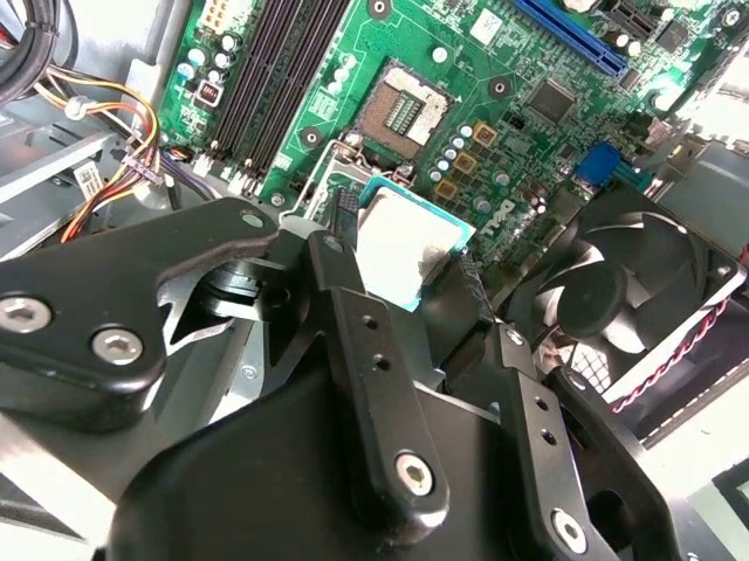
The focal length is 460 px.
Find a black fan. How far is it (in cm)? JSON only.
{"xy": [627, 274], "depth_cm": 18.9}
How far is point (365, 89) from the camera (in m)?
0.248
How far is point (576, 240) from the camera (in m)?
0.232
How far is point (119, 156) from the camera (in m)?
0.226
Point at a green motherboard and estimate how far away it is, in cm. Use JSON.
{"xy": [500, 92], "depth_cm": 24.7}
